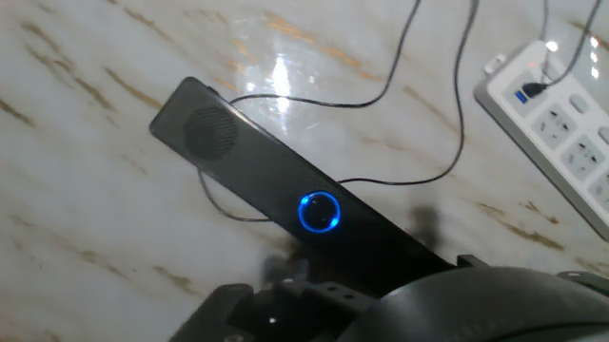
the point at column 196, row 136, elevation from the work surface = 60 millimeters.
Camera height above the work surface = 424 millimeters.
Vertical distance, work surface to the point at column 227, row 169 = 59 millimeters.
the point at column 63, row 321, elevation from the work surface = 0 millimeters.
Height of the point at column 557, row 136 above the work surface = 31 millimeters.
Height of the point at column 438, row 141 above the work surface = 0 millimeters.
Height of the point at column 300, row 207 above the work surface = 58 millimeters.
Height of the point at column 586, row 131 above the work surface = 31 millimeters.
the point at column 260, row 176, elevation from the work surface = 58 millimeters.
